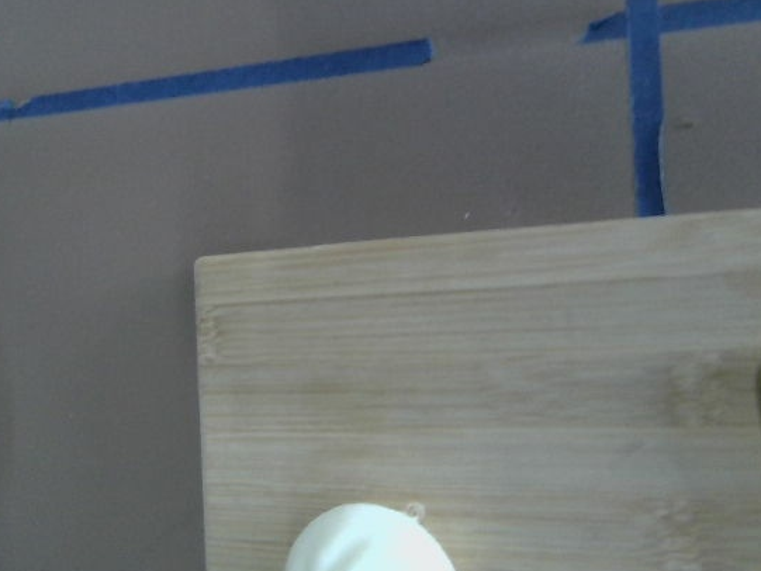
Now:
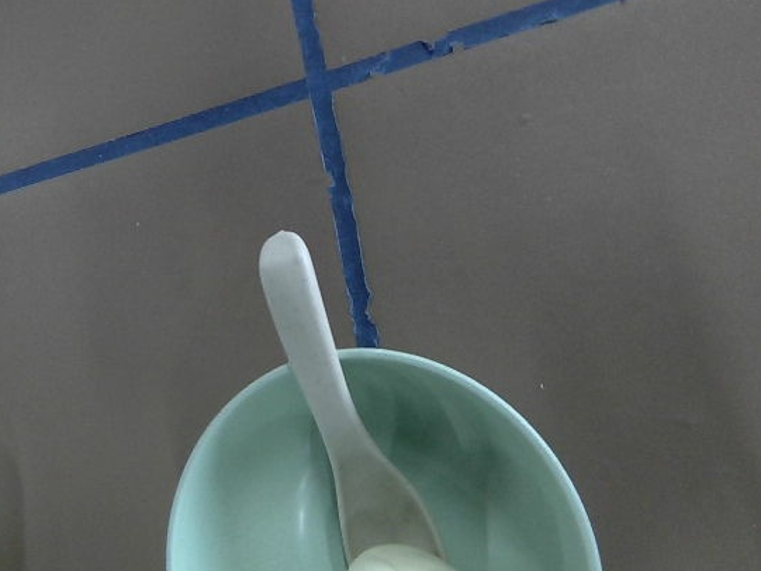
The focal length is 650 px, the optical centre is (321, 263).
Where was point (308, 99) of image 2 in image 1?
out of view
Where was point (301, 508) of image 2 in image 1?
out of view
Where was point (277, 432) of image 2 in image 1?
out of view
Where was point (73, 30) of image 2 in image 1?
out of view
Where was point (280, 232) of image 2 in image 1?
out of view
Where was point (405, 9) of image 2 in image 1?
out of view
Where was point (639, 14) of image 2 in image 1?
[15, 135]
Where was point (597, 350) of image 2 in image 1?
out of view
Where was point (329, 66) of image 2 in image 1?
out of view
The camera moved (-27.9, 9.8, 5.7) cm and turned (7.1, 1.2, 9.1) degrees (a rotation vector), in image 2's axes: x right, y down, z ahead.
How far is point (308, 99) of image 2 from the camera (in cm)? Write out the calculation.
In image 1: out of view, so can't triangulate
Depth by eye ~ 28.9 cm
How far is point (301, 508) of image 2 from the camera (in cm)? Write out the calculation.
In image 1: out of view, so can't triangulate
Depth by eye ~ 25.2 cm
